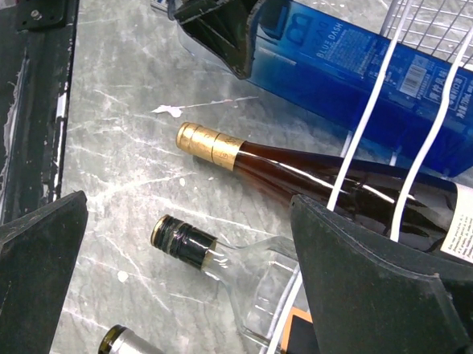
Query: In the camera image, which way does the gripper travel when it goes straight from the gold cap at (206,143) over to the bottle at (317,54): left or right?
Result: Right
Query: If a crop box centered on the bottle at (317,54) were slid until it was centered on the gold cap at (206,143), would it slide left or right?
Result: Left
